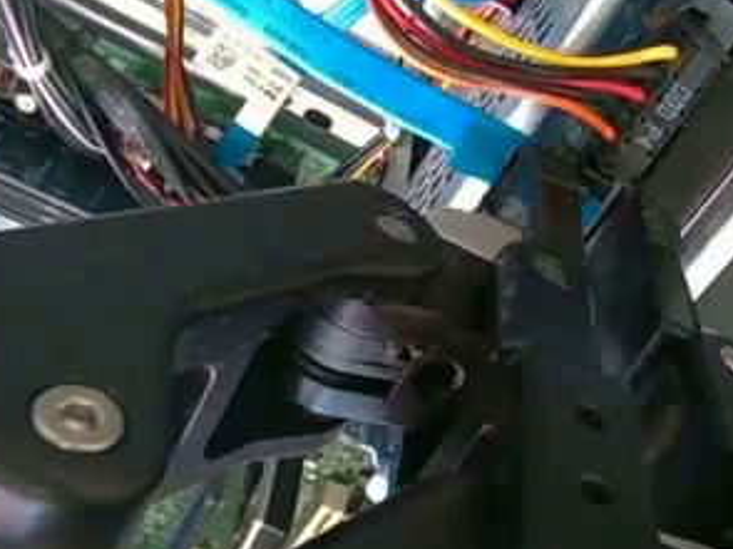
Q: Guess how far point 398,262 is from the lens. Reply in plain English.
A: The range from the camera to point 398,262 is 4.2 inches.
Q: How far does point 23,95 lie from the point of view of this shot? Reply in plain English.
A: From the viewpoint of this photo, point 23,95 is 11.7 inches away.
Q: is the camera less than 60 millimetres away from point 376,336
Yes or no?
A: No
